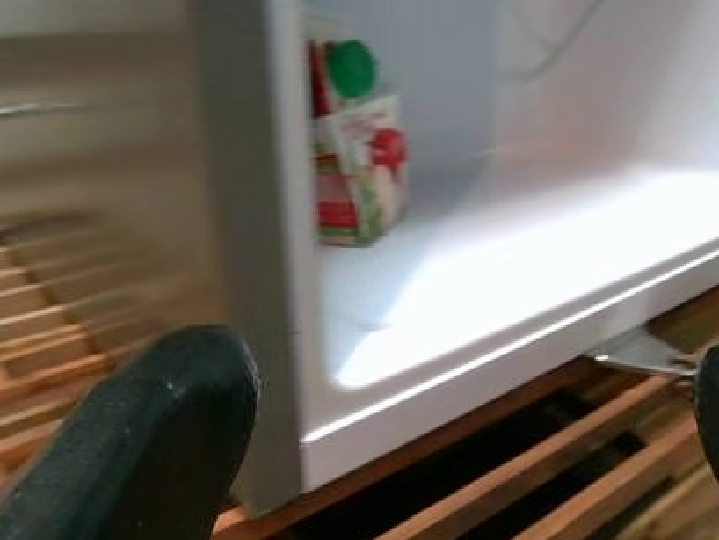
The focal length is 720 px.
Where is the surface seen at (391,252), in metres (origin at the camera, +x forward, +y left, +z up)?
(0.393, -0.018, 0.009)

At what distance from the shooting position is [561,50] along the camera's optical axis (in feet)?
1.845

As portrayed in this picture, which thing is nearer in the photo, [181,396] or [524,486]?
[181,396]

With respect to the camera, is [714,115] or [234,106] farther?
[714,115]

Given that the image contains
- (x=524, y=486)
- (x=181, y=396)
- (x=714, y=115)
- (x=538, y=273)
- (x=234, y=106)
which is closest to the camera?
(x=181, y=396)

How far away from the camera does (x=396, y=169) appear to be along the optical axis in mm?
431

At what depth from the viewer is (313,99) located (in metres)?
0.385

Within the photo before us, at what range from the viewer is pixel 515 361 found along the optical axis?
12.96 inches

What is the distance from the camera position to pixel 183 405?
76 millimetres

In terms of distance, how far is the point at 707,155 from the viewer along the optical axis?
1.603 ft

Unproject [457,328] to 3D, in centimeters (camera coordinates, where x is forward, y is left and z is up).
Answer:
(31.6, -4.5, -2.6)

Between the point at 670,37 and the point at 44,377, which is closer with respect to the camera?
the point at 44,377

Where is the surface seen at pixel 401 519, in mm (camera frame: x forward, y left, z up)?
(276, -17, -99)

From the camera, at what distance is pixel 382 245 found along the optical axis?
0.404 meters

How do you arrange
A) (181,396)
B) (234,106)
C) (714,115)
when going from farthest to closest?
(714,115), (234,106), (181,396)

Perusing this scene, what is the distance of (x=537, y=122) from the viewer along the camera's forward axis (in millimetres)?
578

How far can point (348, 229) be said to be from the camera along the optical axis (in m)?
0.413

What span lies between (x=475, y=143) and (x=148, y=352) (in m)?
0.490

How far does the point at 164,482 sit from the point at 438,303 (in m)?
0.269

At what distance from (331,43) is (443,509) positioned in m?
0.262

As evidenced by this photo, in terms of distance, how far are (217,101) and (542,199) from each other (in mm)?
304

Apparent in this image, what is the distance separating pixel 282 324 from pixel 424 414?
88 millimetres

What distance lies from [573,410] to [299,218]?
0.186 meters
